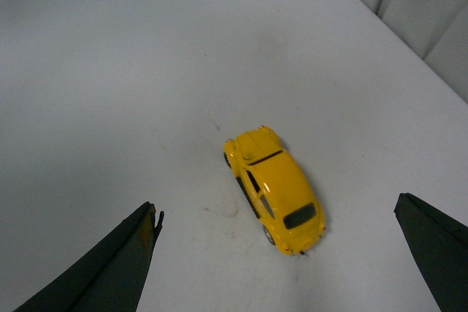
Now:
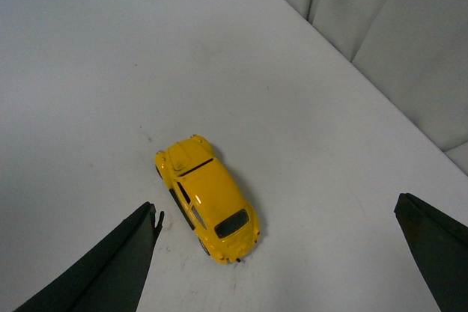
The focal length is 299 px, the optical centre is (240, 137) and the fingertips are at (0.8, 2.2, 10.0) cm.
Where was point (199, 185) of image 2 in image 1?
[269, 175]
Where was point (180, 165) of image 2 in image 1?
[249, 155]
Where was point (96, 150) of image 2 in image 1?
[168, 134]
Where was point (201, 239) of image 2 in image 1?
[267, 228]
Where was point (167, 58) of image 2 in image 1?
[235, 50]
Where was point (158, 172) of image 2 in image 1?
[226, 160]
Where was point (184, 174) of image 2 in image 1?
[254, 163]
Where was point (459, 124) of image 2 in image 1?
out of view
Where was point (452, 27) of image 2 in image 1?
out of view
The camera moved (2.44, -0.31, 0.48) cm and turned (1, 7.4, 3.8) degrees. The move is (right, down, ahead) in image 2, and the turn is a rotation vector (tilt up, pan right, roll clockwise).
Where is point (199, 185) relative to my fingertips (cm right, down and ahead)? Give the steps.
Same point in image 1: (269, 175)
Lens distortion: small
Without the rotation = (269, 175) rotated by (-1, -7.4, -3.8) degrees = (233, 179)
Parallax in x = 233 − 199 = 34 px
Pixels from centre = 233 − 240 = -7 px
Depth = (focal length × move right − pixels from centre × move ahead) / parallax = (299 × 2.44 − (-7) × 0.48) / 34 = (729.56 − (-3.36)) / 34 = 732.92 / 34 = 21.6 cm
Right of the camera = (x − centre x) × depth / focal length = (199 − 240) × 21.6 / 299 = -3.0 cm
Down from the camera = (y − centre y) × depth / focal length = (185 − 137) × 21.6 / 299 = 3.5 cm
From the fingertips = (right, down, depth) − fingertips = (-3.0, 3.5, 21.6) − (0.8, 2.2, 10.0) = (-3.8, 1.3, 11.6) cm
Between the fingers? no
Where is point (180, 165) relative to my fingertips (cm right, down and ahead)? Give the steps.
Same point in image 1: (249, 155)
Lens distortion: small
Without the rotation = (249, 155) rotated by (-1, -7.4, -3.8) degrees = (212, 161)
Parallax in x = 212 − 180 = 32 px
Pixels from centre = 212 − 240 = -28 px
Depth = (focal length × move right − pixels from centre × move ahead) / parallax = (299 × 2.44 − (-28) × 0.48) / 32 = (729.56 − (-13.44)) / 32 = 743 / 32 = 23.2 cm
Right of the camera = (x − centre x) × depth / focal length = (180 − 240) × 23.2 / 299 = -4.7 cm
Down from the camera = (y − centre y) × depth / focal length = (165 − 137) × 23.2 / 299 = 2.2 cm
From the fingertips = (right, down, depth) − fingertips = (-4.7, 2.2, 23.2) − (0.8, 2.2, 10.0) = (-5.5, 0.0, 13.2) cm
Between the fingers? no
